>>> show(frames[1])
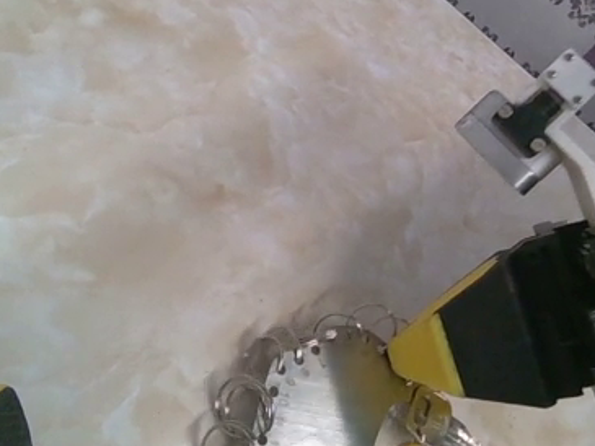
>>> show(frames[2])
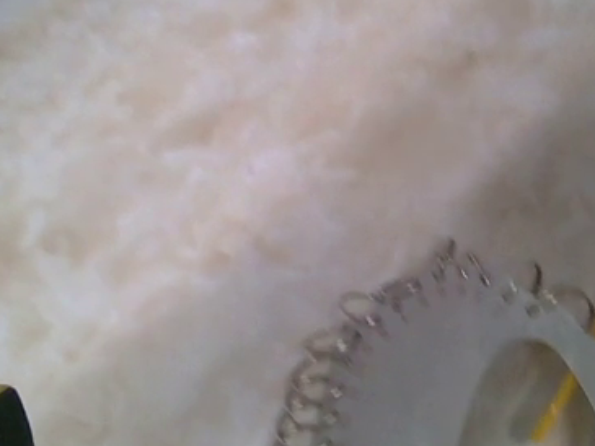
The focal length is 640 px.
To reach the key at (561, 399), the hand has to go right.
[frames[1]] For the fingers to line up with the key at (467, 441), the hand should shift 2.2 inches right.
